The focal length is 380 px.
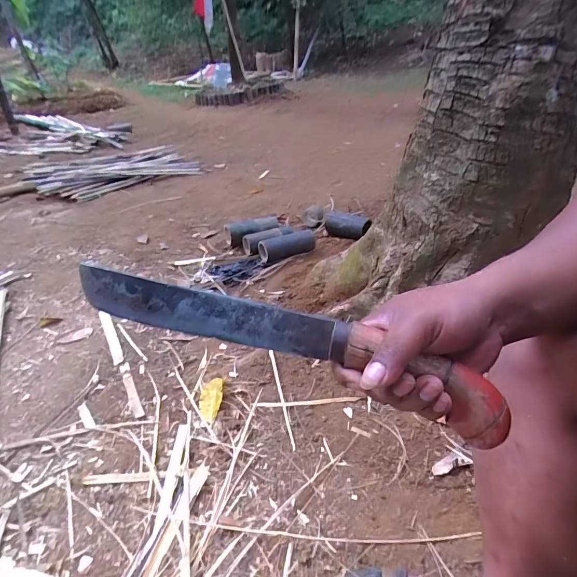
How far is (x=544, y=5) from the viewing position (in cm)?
67.8

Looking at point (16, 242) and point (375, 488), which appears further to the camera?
point (16, 242)

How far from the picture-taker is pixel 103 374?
102.8 cm

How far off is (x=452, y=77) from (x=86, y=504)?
3.680 feet

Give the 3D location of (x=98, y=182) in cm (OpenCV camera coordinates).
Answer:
(-126.2, -70.6, 250.1)

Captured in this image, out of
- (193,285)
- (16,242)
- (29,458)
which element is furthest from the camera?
(16,242)

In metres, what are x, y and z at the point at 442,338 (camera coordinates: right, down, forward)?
(0.106, 0.034, 0.259)

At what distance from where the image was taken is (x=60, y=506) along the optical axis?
2.270 feet

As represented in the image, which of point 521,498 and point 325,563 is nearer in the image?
point 521,498

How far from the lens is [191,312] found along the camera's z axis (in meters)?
0.304

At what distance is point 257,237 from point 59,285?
31.13 inches

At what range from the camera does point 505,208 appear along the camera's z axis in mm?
802

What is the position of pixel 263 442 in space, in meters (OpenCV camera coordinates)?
(-0.053, 0.330, 0.803)

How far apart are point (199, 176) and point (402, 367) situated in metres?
2.714

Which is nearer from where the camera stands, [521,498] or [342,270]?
[521,498]

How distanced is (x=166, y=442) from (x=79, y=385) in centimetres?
33.0

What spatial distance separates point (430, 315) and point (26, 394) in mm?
1043

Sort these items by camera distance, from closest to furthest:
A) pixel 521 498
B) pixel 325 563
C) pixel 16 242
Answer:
pixel 521 498 < pixel 325 563 < pixel 16 242

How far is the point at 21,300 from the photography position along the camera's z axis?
4.363 ft

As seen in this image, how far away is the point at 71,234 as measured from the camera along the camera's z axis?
6.062 ft

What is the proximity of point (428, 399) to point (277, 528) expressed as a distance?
530 millimetres

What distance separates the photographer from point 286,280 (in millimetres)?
1525

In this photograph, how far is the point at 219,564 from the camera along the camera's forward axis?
23.09 inches
